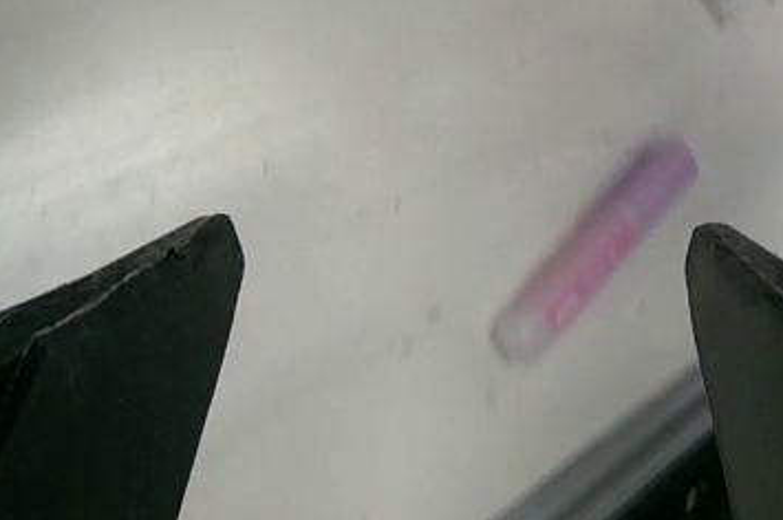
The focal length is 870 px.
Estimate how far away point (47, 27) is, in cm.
21.1
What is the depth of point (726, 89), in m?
0.384
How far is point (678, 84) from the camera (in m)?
0.362
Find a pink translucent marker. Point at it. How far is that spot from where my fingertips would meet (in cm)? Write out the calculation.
Where the fingertips would meet: pixel (459, 240), depth ≈ 14.9 cm
Pink translucent marker: pixel (662, 172), depth ≈ 36.8 cm
Forward = object depth − fingertip depth = 36.8 − 14.9 = 21.9 cm
Right of the fingertips ≈ 7.8 cm
Down from the fingertips ≈ -0.4 cm
Straight-line distance = √(forward² + right² + down²) = √(21.9² + 7.8² + (-0.4)²) = 23.3 cm
